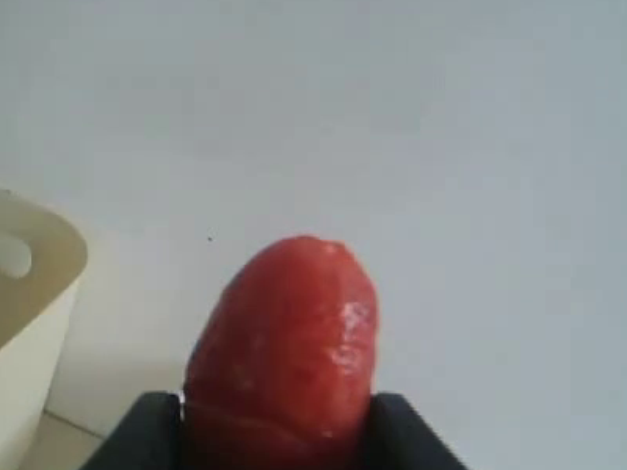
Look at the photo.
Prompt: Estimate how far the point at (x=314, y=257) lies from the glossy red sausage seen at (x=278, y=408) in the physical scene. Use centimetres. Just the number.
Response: 2.1

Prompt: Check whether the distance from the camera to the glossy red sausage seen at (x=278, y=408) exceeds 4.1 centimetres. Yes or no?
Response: yes

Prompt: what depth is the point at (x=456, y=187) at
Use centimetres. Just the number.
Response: 37.2

